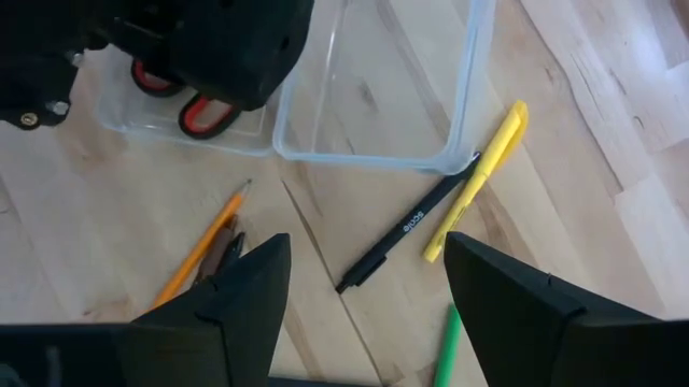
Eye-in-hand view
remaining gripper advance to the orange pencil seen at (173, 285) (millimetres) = 110
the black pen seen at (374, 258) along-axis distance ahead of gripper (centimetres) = 12.3
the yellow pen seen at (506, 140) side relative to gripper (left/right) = right
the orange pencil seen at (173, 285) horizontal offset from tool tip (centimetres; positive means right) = -12.8
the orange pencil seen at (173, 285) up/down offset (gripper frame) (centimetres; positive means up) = -9.1
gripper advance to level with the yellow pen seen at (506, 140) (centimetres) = 16.0
